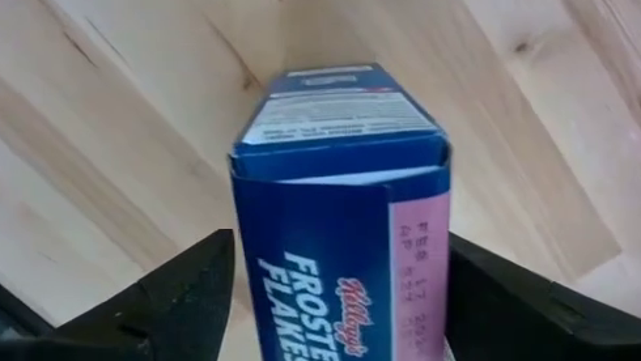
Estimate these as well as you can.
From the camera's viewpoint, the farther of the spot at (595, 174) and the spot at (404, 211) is the spot at (595, 174).
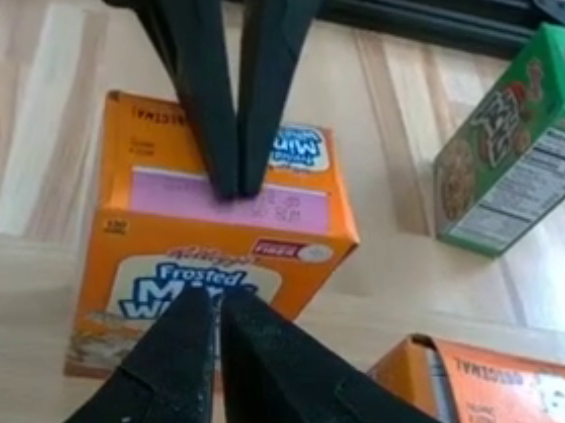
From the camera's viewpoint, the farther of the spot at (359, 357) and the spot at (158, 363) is the spot at (359, 357).
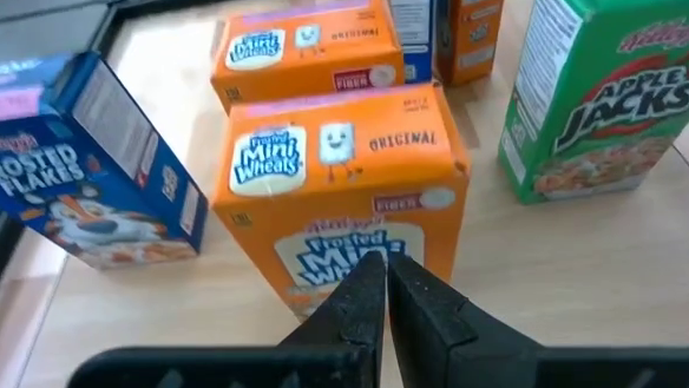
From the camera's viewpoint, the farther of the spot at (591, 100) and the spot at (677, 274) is the spot at (677, 274).
